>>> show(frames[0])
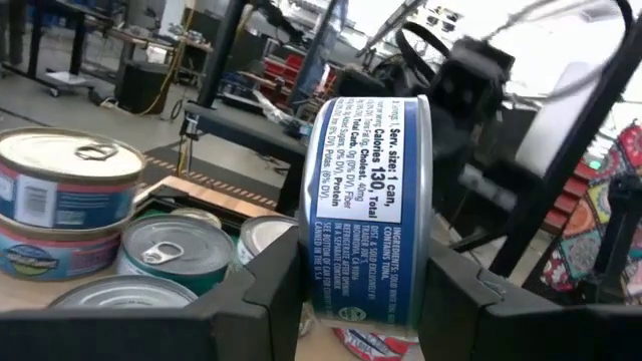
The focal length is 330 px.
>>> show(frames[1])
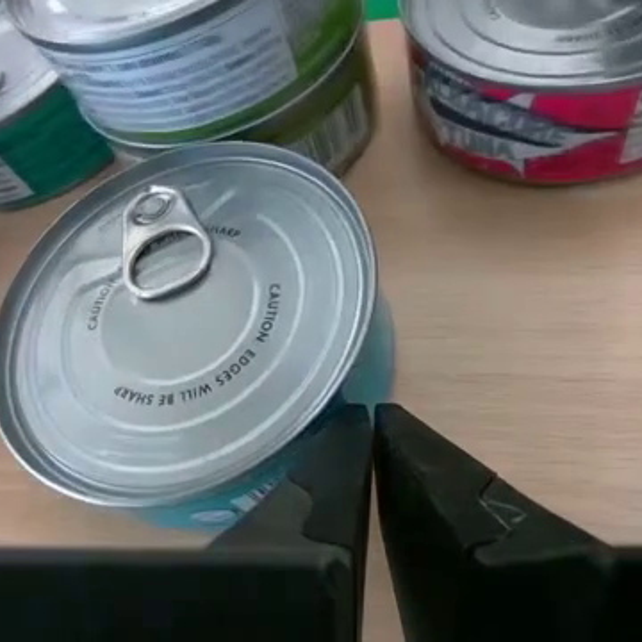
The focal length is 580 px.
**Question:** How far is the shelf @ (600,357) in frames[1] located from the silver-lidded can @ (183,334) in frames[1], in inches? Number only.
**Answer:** 3.5

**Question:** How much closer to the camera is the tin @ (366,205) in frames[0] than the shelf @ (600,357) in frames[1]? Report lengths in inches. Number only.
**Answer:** 1.7

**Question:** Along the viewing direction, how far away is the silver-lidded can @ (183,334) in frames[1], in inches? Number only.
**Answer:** 4.5

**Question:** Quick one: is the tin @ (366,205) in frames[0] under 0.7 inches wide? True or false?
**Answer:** False.

